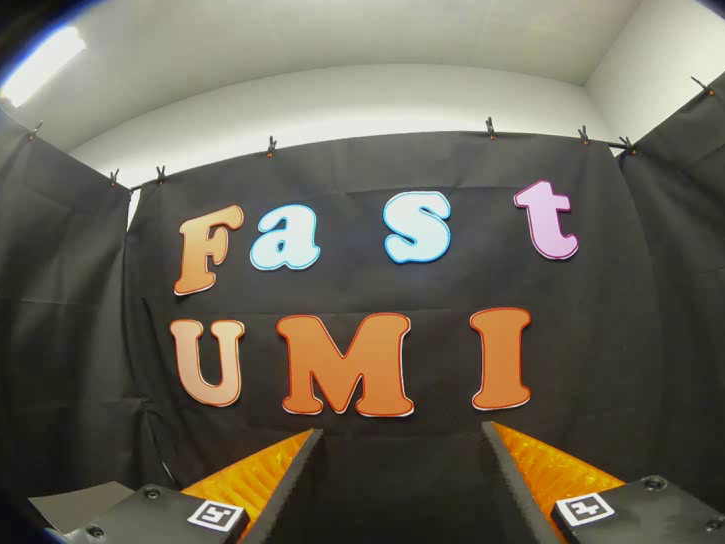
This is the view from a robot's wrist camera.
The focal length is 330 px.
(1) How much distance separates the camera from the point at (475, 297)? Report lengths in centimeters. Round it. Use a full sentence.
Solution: From the lens, the point at (475, 297) is about 85 centimetres away.
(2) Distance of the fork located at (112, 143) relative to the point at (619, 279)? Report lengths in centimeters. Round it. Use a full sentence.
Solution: I can't answer that: there isn't a fork in the photo.
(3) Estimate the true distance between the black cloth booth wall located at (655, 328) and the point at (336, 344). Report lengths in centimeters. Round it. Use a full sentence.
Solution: The distance separating the black cloth booth wall located at (655, 328) and the point at (336, 344) is roughly 98 centimetres.
